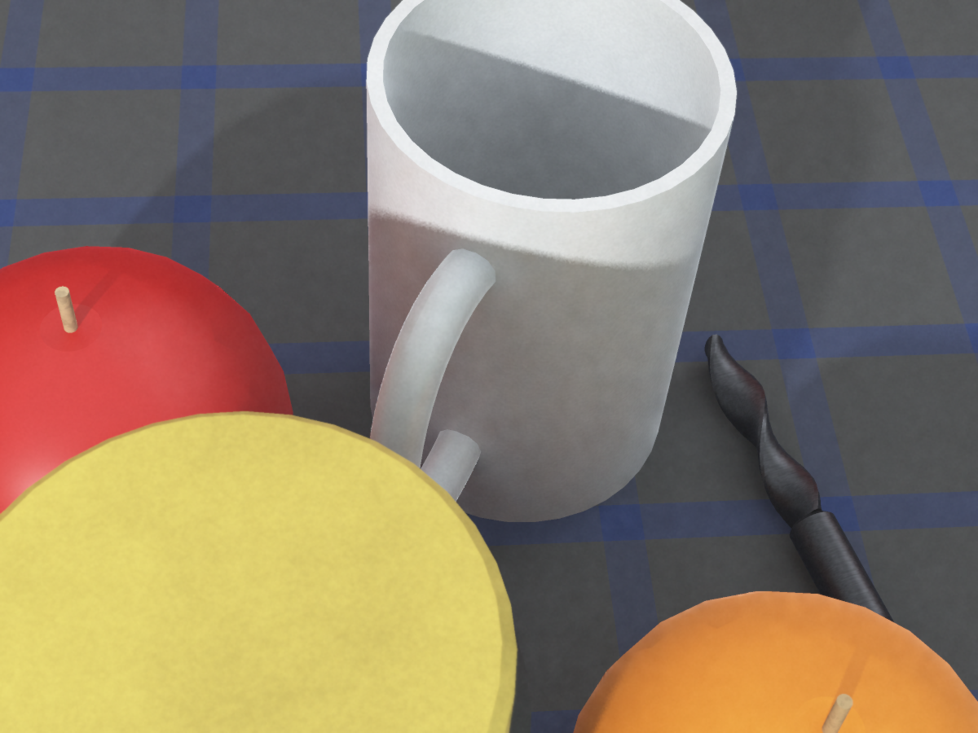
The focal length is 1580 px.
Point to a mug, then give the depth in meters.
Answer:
(529, 265), 0.285 meters

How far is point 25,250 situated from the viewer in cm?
39.4

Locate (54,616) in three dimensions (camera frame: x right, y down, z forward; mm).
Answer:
(-54, 31, 197)

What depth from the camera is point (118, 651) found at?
194 mm

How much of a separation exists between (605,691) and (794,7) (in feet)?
0.860

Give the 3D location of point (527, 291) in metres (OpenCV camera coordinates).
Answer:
(0.007, -0.014, 0.290)

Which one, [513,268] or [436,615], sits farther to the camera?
[513,268]

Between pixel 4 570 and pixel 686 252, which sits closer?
pixel 4 570

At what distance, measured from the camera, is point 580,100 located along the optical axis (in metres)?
0.339

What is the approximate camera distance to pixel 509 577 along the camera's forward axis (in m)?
0.345

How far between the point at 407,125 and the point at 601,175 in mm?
50

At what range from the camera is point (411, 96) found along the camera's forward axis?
0.321 m

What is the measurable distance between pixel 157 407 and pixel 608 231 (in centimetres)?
8.7

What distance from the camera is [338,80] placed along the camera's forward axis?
43.7cm

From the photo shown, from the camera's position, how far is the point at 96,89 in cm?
43.0

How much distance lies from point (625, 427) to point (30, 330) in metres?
0.124

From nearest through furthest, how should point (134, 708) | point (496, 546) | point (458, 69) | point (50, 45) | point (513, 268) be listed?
point (134, 708) → point (513, 268) → point (458, 69) → point (496, 546) → point (50, 45)

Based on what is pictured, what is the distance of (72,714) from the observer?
18.9 cm
